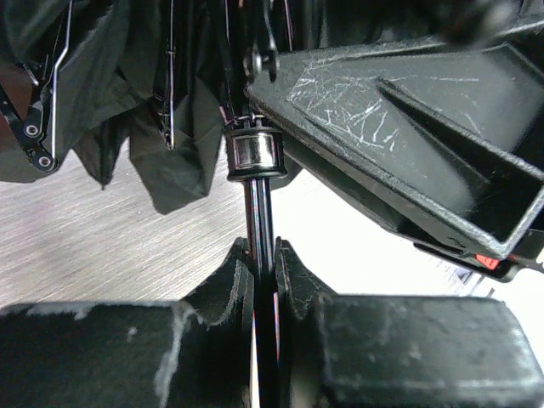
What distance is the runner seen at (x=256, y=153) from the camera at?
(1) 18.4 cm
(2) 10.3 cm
(2) 10.3 cm
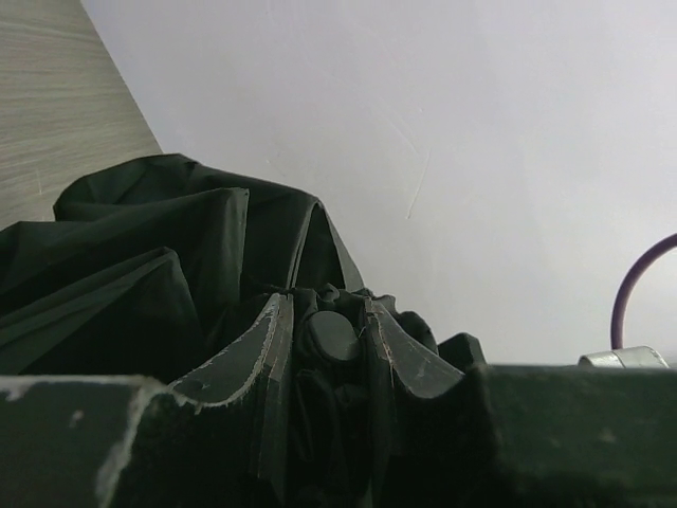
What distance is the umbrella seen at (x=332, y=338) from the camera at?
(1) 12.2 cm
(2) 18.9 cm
(1) 12.2 cm
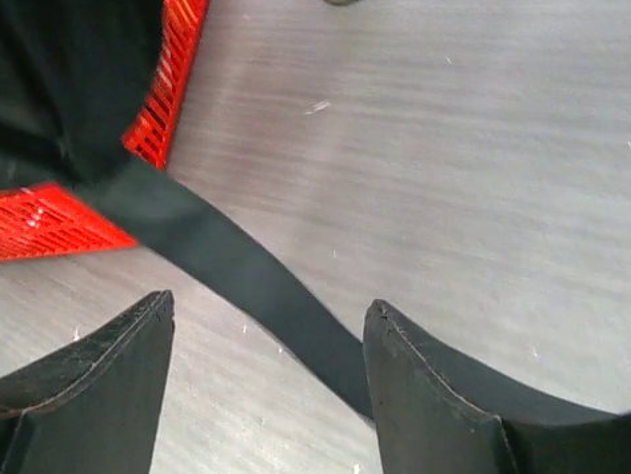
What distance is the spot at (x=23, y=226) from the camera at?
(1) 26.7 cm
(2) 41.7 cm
(2) 41.7 cm
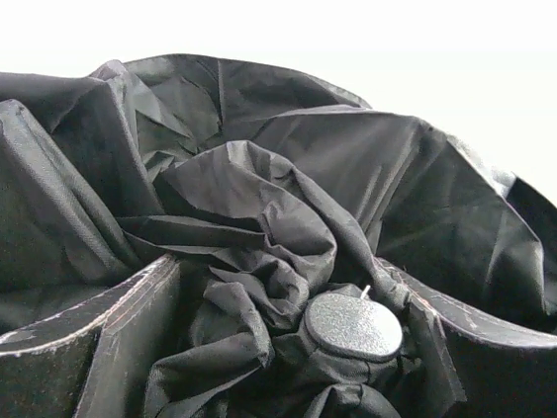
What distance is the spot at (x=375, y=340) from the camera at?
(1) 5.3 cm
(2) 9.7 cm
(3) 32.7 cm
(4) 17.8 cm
(2) 9.7 cm
